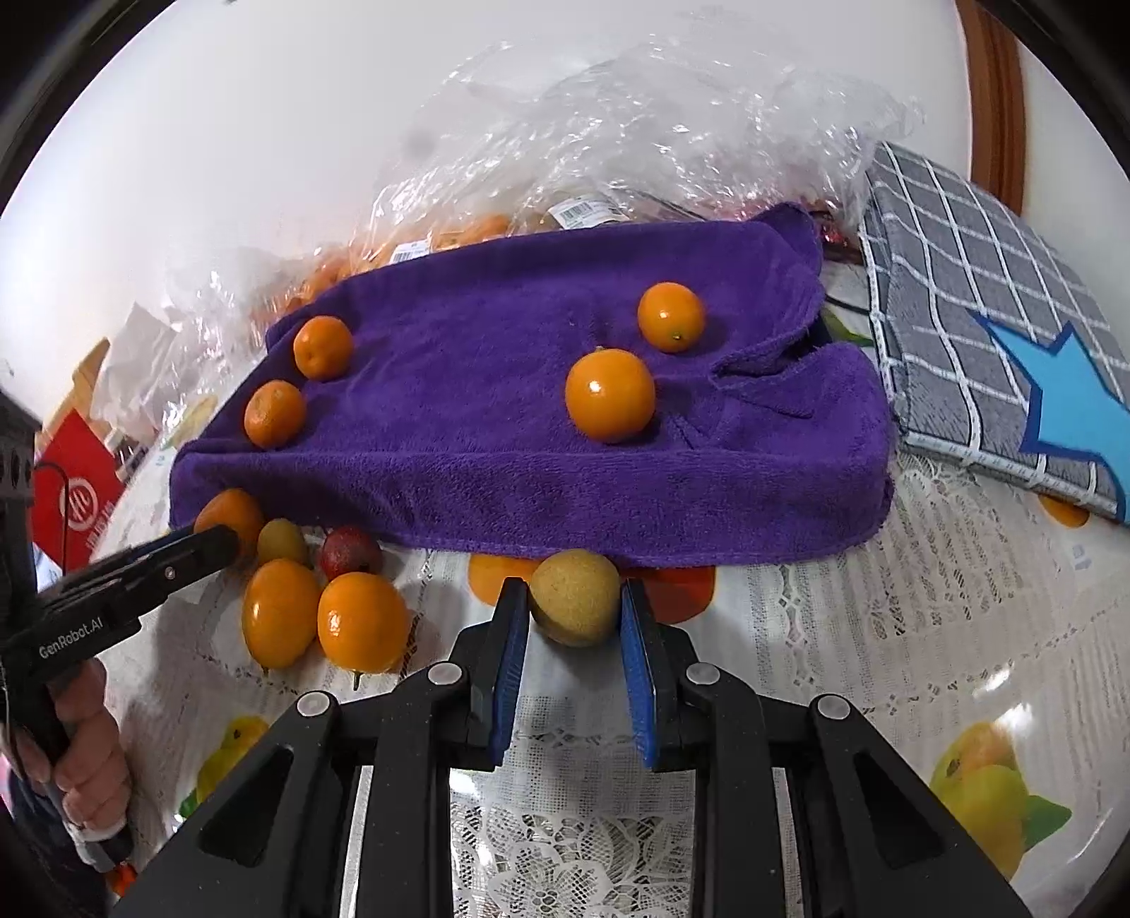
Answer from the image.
Sweeping your gaze up the frame from its lower edge, which would you notice first, the yellow fruit at column 574, row 587 or the oval orange fruit at column 272, row 416?
The yellow fruit.
To move the view from the yellow fruit at column 574, row 587 over to the oval orange fruit at column 272, row 416, should the frame pan left or right?
Left.
When a scanner sweeps this picture from top to bottom, does it reach the small orange at column 609, row 387 later than the yellow fruit at column 574, row 587?
No.
Which direction, left or right as seen by the camera, moves the yellow fruit at column 574, row 587 horizontally farther from the oval orange fruit at column 272, row 416?
Right.
